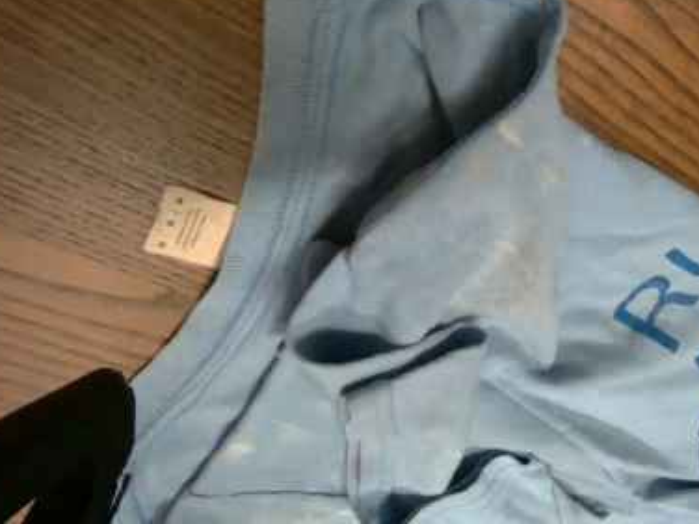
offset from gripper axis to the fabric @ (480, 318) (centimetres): 2.1 right; 6.0 down
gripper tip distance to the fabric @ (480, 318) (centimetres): 11.7
